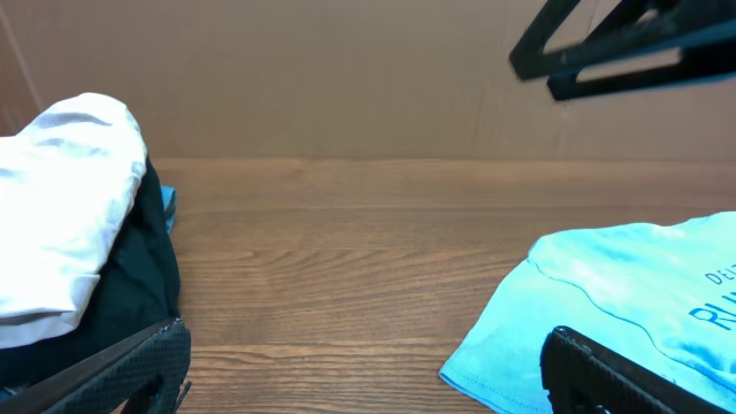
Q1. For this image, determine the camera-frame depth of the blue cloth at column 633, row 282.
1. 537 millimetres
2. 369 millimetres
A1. 2

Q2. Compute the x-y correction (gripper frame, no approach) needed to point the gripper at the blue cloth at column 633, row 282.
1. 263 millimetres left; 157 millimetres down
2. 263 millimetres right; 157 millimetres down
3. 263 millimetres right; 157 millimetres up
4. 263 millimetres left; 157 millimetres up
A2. 2

